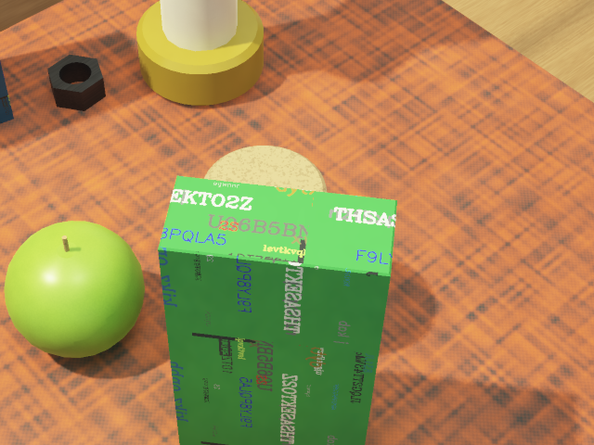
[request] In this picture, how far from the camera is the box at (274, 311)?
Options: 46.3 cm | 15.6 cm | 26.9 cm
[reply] 46.3 cm
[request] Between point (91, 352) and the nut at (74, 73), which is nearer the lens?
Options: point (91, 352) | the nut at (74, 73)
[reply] point (91, 352)
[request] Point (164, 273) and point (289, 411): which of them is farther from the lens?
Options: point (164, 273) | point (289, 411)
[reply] point (289, 411)
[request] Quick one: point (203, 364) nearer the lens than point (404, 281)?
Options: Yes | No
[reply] Yes
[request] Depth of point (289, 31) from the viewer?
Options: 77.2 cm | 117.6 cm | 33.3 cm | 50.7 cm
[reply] 77.2 cm
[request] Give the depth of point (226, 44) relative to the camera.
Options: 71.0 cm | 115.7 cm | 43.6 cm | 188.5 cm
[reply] 71.0 cm
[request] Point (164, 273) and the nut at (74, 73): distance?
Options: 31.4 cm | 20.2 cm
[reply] 31.4 cm
